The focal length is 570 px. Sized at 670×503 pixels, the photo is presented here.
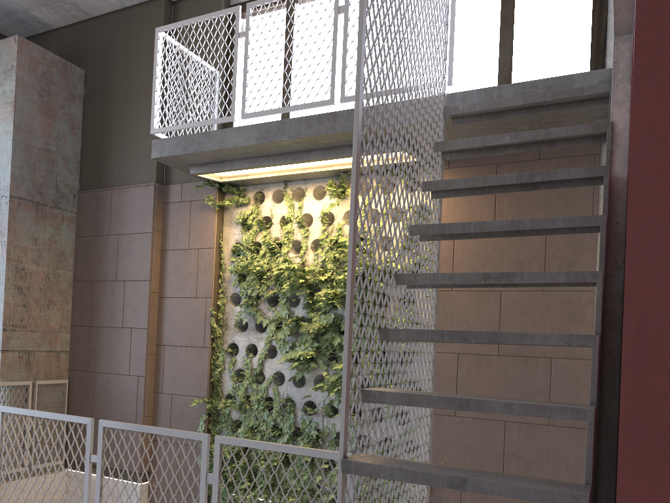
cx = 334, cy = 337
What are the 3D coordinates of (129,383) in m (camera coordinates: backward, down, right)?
(-6.07, 0.48, -2.17)

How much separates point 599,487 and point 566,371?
1333 millimetres

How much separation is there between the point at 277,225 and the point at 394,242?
49.3 inches

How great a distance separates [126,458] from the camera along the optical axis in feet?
19.9

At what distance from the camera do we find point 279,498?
5432 mm

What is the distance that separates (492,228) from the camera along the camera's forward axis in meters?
2.97

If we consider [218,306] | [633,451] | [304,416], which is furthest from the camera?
[218,306]

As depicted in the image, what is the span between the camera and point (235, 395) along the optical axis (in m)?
5.61

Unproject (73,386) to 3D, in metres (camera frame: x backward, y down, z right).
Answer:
(-6.45, 0.54, -2.94)

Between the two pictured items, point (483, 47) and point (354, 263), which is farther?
point (483, 47)

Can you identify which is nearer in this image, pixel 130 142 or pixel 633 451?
pixel 633 451

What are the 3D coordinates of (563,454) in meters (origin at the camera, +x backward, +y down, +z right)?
(-4.23, 0.86, 1.68)

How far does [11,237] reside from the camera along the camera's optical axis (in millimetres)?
5836

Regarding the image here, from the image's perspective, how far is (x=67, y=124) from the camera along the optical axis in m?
6.37

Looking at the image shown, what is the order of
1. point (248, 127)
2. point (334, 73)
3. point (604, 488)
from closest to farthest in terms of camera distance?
point (604, 488) → point (334, 73) → point (248, 127)

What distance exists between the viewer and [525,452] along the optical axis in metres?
4.34

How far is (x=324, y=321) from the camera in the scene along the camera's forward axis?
5251mm

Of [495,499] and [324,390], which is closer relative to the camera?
[495,499]

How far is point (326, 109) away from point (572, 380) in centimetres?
332

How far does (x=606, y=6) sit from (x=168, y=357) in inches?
195

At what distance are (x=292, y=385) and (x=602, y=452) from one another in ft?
10.0

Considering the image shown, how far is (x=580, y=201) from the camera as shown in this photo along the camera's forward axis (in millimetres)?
4229

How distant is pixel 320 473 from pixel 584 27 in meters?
4.28
